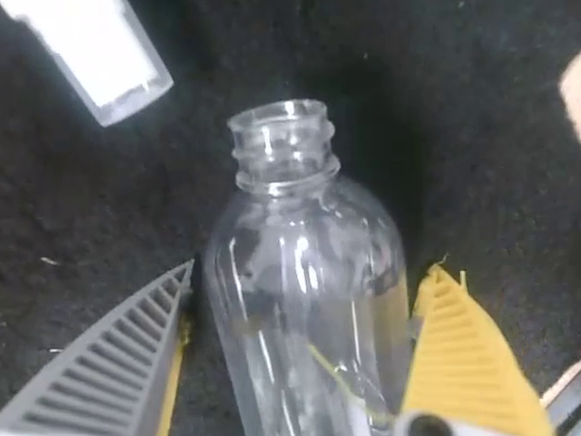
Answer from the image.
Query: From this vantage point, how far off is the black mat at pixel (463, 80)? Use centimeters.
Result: 12.2 centimeters.
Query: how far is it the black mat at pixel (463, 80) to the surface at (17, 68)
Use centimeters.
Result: 10.6 centimeters.
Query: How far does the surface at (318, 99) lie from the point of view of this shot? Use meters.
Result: 0.122 meters.
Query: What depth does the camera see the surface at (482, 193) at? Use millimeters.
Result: 133 millimeters.
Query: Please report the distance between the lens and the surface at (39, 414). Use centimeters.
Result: 7.9 centimeters.
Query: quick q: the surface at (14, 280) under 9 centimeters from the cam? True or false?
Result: False.
